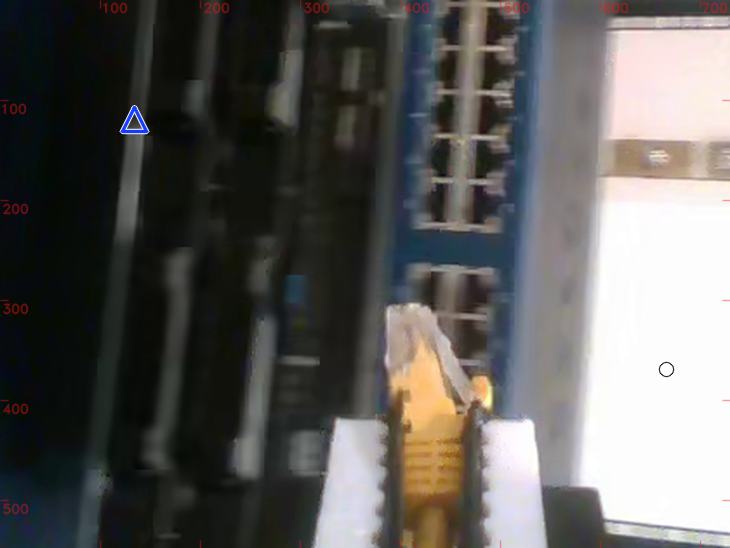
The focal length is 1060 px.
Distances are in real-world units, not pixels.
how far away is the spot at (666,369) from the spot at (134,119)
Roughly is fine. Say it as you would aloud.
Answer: three hundred six centimetres
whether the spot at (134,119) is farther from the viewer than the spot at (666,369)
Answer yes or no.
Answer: no
